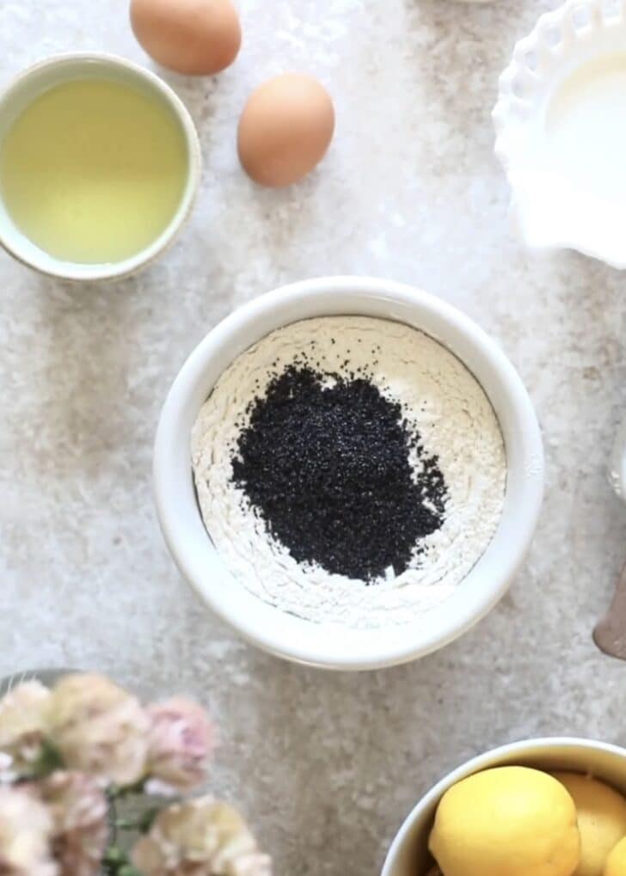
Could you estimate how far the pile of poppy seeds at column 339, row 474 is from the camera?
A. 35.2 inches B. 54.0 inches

A

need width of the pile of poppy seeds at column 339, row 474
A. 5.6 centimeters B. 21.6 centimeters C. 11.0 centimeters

C

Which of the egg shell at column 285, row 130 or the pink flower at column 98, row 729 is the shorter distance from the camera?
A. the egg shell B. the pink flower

B

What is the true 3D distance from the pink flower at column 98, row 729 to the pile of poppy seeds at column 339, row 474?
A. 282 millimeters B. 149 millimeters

A

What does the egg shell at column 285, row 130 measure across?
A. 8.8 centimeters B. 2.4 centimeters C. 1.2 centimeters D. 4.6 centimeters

D

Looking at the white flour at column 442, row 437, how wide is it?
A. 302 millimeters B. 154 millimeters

B

